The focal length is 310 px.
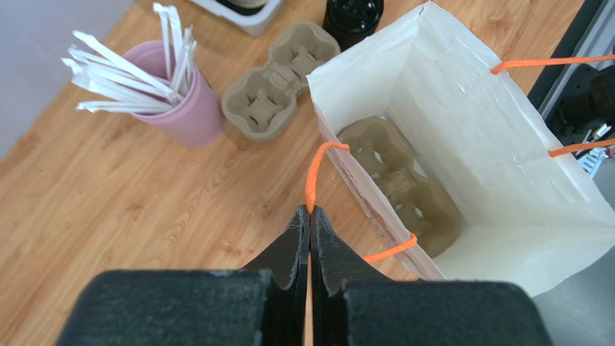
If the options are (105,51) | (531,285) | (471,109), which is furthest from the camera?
(105,51)

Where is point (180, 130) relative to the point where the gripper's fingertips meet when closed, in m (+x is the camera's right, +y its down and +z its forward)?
(-0.191, -0.085, 0.305)

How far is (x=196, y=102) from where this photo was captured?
0.420m

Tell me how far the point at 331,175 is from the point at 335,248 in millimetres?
451

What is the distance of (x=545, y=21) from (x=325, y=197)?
21.38 inches

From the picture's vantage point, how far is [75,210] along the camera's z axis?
0.525 m

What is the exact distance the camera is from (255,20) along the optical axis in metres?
0.466

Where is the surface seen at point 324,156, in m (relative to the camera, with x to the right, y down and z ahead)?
(0.022, -0.034, 0.546)

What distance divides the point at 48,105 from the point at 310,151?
0.475 m

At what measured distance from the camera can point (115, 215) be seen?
526 mm

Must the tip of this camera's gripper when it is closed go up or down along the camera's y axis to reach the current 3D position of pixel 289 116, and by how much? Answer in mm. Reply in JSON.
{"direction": "up", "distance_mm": 113}

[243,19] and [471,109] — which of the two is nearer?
[471,109]

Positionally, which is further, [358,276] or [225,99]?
[225,99]

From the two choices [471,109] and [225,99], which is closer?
[471,109]

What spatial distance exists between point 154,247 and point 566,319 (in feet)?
2.280

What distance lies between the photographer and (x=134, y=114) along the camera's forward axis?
1.284 ft

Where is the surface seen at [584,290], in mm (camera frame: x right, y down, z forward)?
(457, 192, 519)

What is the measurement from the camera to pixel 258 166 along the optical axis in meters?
0.542

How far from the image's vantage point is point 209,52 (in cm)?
56.9

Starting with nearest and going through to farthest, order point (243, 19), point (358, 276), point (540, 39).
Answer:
point (358, 276) → point (243, 19) → point (540, 39)

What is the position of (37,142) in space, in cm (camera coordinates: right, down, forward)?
(-48.1, -5.9, 54.1)

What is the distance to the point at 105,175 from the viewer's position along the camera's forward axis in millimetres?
535

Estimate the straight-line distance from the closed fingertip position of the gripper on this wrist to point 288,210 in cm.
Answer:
38.7

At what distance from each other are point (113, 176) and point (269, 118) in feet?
0.947

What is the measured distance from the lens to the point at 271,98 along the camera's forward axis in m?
0.529

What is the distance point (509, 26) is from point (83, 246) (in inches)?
34.05

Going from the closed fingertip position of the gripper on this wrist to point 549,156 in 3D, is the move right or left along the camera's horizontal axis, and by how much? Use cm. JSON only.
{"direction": "right", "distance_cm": 17.9}
